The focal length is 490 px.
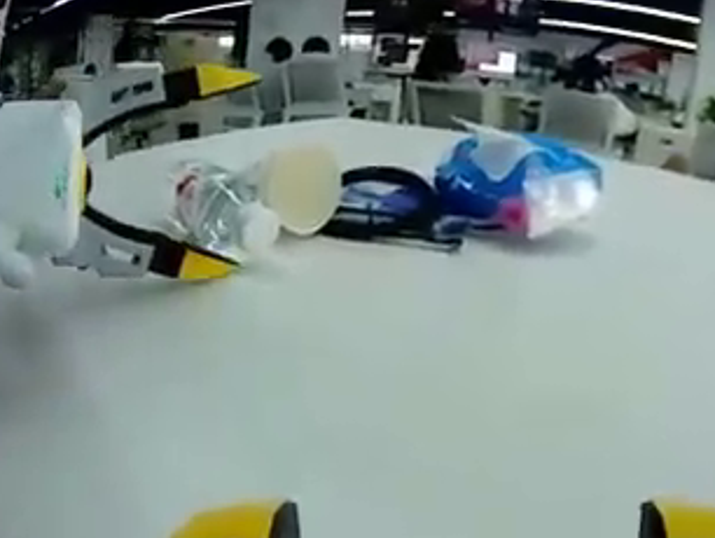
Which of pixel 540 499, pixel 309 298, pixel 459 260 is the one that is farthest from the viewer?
pixel 459 260

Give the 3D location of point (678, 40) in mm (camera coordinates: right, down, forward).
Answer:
(3540, -2728, 4383)

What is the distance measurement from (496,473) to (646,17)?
6079 millimetres

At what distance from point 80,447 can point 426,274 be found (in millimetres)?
256

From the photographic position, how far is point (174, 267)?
1.020 feet

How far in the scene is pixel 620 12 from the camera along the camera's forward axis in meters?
4.523

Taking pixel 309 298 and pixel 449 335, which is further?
pixel 309 298

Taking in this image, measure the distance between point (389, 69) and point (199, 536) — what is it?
4852 mm

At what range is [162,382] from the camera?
22.8cm

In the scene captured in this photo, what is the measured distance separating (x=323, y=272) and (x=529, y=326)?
14.9 cm

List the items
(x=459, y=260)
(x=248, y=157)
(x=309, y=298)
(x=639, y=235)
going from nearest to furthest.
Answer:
(x=309, y=298) → (x=459, y=260) → (x=639, y=235) → (x=248, y=157)

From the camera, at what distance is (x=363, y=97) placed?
4136 millimetres

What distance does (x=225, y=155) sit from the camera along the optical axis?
2.636 feet

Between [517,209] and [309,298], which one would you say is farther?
[517,209]

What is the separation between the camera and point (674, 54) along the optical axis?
4462 millimetres

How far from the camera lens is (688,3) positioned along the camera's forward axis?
4.132 metres

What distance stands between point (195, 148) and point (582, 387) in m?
0.812

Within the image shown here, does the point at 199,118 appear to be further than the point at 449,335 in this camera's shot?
Yes

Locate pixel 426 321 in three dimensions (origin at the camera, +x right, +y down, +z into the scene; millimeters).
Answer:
(41, 31, 291)

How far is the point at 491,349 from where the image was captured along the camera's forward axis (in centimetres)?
26.1

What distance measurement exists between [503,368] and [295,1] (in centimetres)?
552.9

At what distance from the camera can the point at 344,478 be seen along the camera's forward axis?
176 millimetres

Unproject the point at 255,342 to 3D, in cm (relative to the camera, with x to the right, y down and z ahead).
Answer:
(-5.6, 3.9, 26.5)
